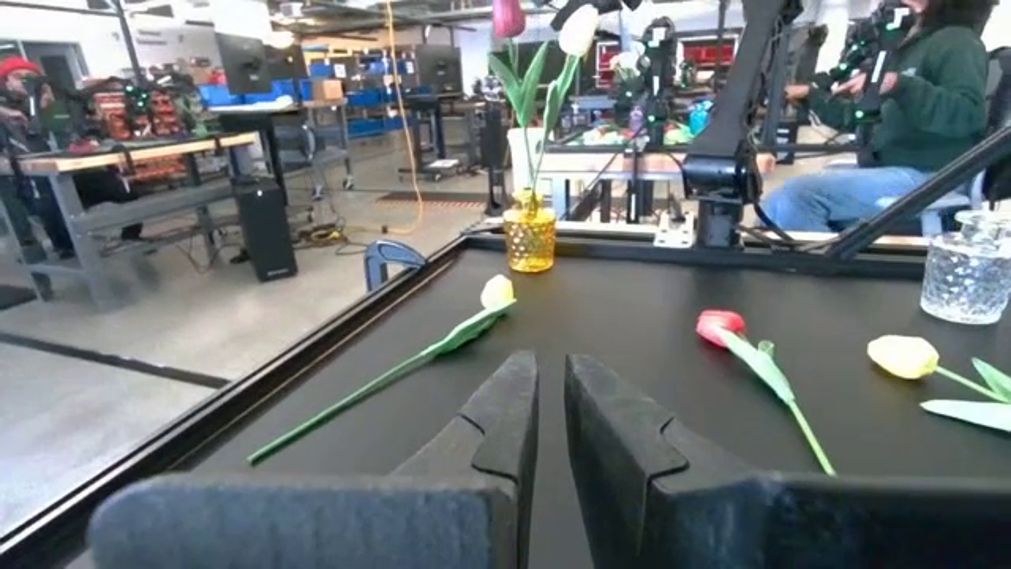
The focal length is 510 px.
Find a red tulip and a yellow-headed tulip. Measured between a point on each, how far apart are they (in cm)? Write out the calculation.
Red tulip: at (714, 318), depth ≈ 47.3 cm
Yellow-headed tulip: at (904, 354), depth ≈ 40.9 cm
Difference in the image plane ≈ 13.1 cm
Depth difference = 47.3 − 40.9 = 6.4 cm
Total distance = √(difference in the image plane² + depth difference²) = √(13.1² + 6.4²) = 14.6 cm
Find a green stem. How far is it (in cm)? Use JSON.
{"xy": [792, 403], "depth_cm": 37.8}
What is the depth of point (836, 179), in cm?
162.6
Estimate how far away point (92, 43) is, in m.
4.071
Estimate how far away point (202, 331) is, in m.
2.597
